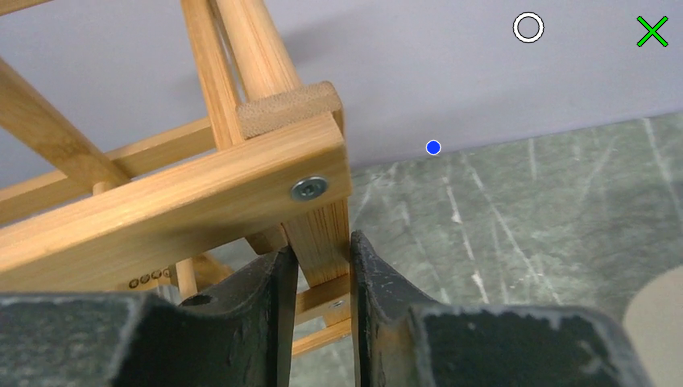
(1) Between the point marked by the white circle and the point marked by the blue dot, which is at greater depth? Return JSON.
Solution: {"answer": "point marked by the blue dot"}
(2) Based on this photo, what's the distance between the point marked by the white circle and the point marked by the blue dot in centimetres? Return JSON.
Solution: {"answer_cm": 17.2}
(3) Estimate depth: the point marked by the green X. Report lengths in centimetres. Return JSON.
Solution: {"answer_cm": 33.8}
